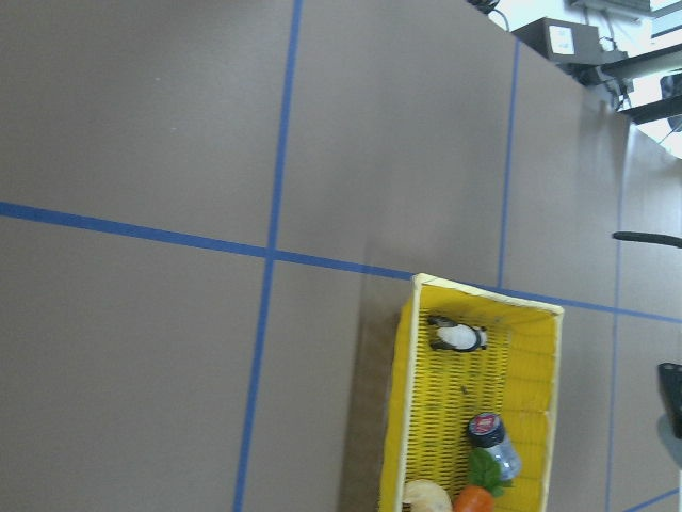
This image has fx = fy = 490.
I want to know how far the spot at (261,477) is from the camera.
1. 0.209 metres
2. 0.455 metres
2
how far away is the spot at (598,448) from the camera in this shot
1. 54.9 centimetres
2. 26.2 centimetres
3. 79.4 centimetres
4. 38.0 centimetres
3
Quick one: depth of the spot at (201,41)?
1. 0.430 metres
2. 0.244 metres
1
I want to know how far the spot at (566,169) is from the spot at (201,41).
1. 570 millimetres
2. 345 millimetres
1
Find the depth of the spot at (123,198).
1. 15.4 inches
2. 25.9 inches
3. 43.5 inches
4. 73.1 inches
1
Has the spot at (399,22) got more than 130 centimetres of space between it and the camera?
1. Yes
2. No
2
